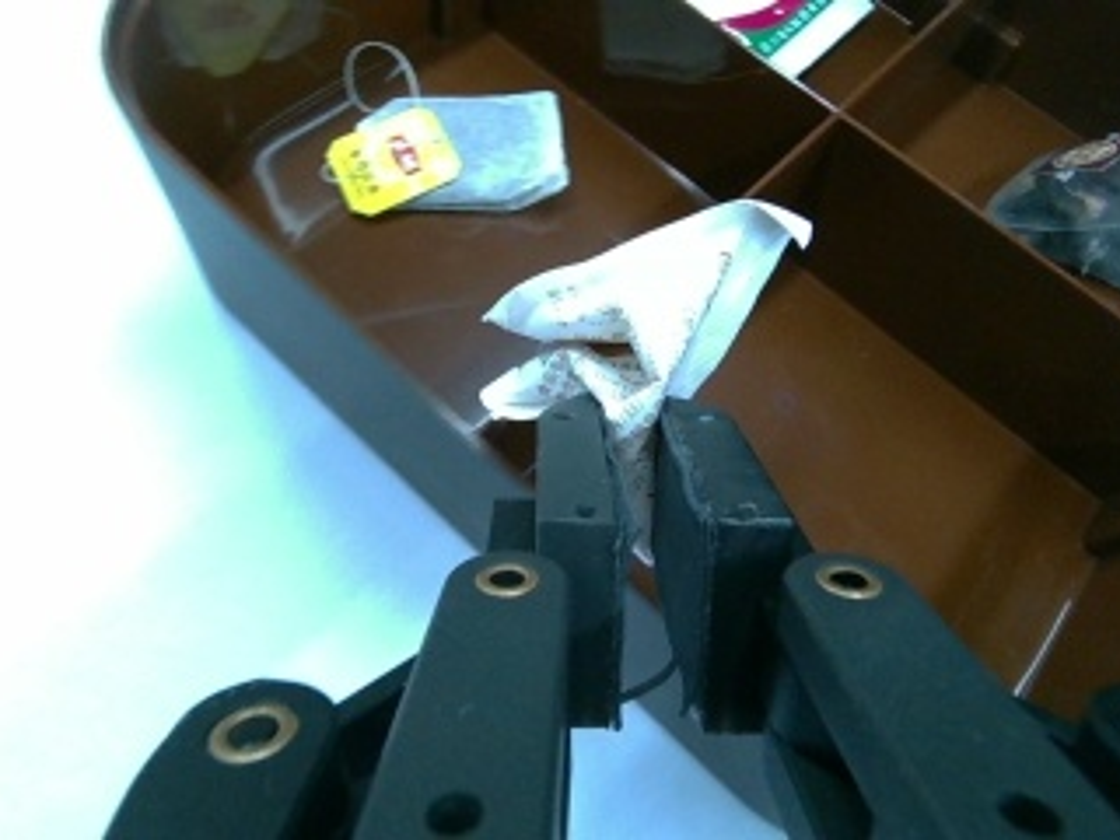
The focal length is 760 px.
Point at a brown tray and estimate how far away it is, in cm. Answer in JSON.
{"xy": [1023, 435], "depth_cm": 20.6}
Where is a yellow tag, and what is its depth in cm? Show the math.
Position in the image: (397, 159)
Endpoints: (342, 184), (446, 135)
Size in the image = √((446 − 342)² + (184 − 135)²) = 115 px
True size ≈ 3.2 cm
Depth = focal length × true size ÷ size in the image = 760 × 3.2 ÷ 115 = 21.1 cm
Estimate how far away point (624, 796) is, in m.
0.161
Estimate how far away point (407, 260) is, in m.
0.203
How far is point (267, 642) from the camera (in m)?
0.165
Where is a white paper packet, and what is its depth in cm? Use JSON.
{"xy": [659, 299], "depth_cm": 10.5}
